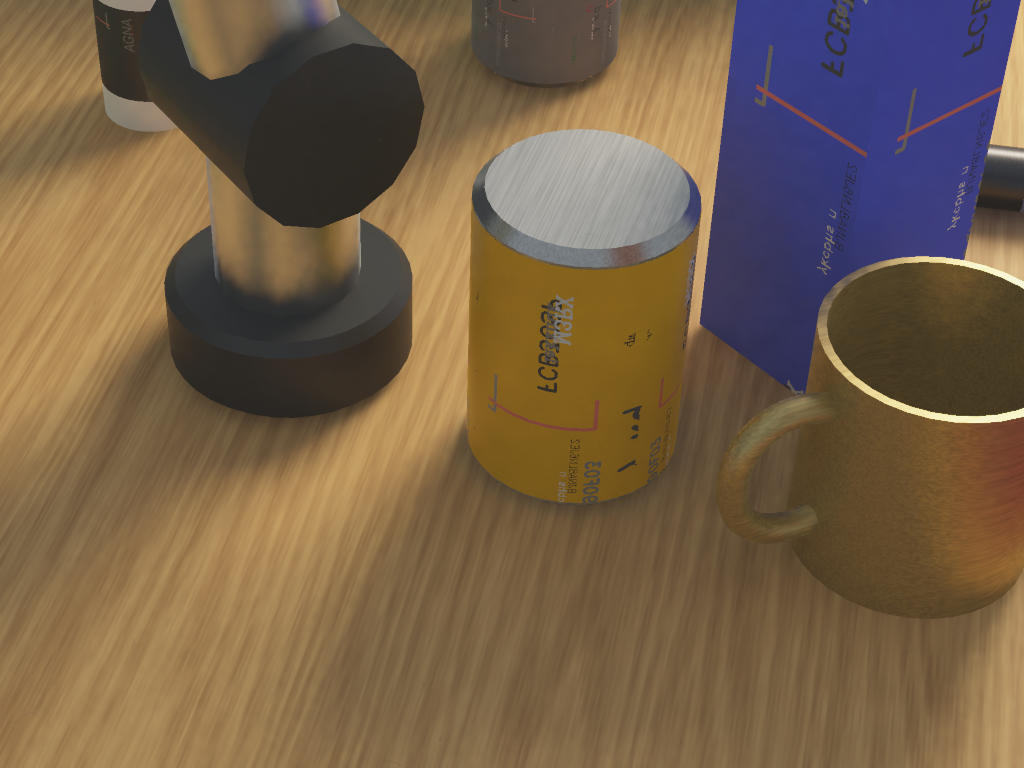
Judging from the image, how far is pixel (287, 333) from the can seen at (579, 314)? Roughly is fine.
5 in.

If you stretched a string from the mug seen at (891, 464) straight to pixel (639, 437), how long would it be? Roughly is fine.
4 in.

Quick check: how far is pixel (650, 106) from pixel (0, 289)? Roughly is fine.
11 in.

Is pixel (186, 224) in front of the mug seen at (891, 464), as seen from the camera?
No.

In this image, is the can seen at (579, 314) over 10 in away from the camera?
Yes.

